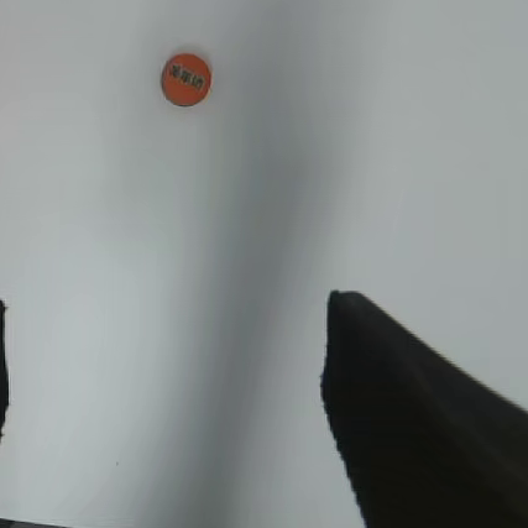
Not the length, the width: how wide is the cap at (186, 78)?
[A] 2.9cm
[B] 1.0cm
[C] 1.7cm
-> [A] 2.9cm
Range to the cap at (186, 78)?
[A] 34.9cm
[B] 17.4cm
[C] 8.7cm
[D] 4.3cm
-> [A] 34.9cm
